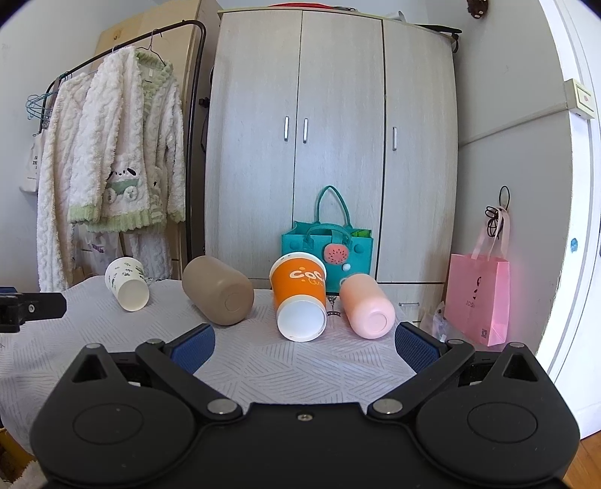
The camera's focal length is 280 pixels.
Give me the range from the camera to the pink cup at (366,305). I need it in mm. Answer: Its depth is about 335 millimeters.
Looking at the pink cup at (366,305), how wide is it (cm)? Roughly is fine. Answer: Around 6 centimeters, I'd say.
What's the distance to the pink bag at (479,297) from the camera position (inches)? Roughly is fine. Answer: The pink bag at (479,297) sits about 30 inches away.
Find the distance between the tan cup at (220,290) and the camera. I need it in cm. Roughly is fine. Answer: Maybe 33 centimeters.
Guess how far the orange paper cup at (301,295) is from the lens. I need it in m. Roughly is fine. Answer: It's about 0.33 meters away.
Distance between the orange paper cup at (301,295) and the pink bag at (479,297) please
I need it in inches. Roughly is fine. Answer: Somewhere around 28 inches.
